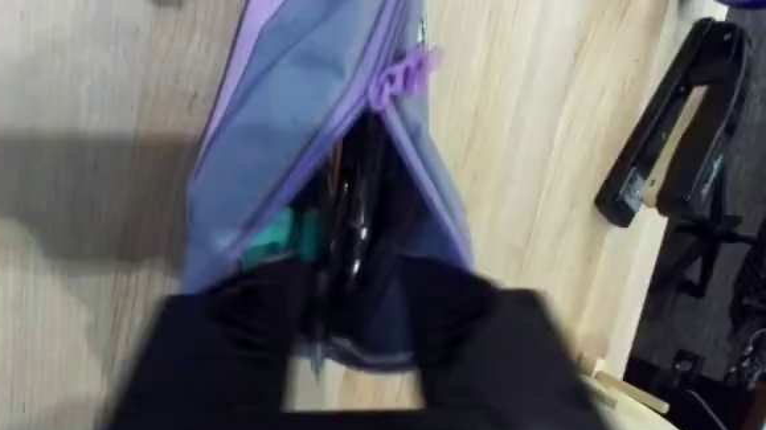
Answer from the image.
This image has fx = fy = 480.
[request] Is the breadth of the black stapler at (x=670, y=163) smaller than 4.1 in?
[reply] yes
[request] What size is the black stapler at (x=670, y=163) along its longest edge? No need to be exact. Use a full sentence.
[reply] Tip to tip, the black stapler at (x=670, y=163) measures about 6 in.
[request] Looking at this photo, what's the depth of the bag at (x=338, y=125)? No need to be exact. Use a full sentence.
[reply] Seen from the camera, the bag at (x=338, y=125) lies at a depth of 7 in.
